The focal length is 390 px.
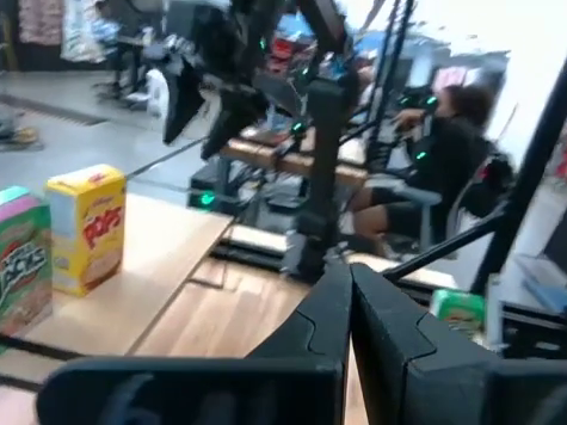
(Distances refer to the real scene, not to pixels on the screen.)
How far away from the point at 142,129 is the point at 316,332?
195.51 inches

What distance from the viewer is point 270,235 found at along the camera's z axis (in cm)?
96.7

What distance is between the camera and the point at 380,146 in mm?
2378

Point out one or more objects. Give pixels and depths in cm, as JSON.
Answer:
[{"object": "table", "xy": [160, 253], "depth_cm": 54.5}]

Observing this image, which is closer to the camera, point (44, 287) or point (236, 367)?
point (236, 367)

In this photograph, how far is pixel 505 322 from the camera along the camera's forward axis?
79.7 cm

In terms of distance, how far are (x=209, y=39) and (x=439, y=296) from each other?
51.5 centimetres

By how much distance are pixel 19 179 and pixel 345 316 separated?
11.019 feet

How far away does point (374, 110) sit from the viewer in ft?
7.62

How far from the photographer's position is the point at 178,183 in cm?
335.0

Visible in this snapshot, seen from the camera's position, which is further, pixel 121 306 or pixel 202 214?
pixel 202 214

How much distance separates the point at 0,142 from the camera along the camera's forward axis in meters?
3.42

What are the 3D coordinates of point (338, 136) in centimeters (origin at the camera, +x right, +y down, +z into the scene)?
(9.6, -13.1, 66.5)

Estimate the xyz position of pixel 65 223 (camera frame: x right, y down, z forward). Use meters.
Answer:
(-0.214, 0.011, 0.398)

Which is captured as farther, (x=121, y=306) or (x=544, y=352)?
(x=544, y=352)

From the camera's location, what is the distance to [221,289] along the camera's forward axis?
752 millimetres

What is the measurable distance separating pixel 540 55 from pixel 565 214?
6.684 ft

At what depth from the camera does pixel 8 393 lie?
18.90 inches
